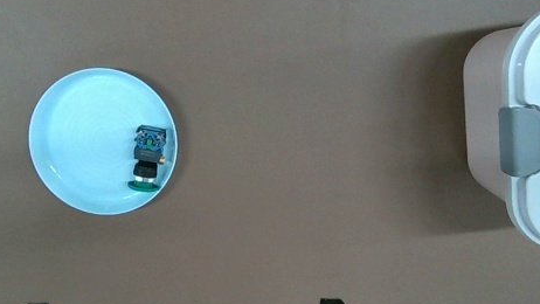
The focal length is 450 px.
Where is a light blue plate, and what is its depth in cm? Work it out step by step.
Location: (87, 119)
Edges: (29, 141), (177, 141)
Span in pixels = 177 - 29 = 148 px
Actual span ≈ 18.3 cm
Distance = focal length * actual span / span in pixels = 450 * 18.3 / 148 = 55.6 cm
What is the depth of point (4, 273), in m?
0.611
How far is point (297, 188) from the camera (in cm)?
57.8
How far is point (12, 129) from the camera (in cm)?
57.5
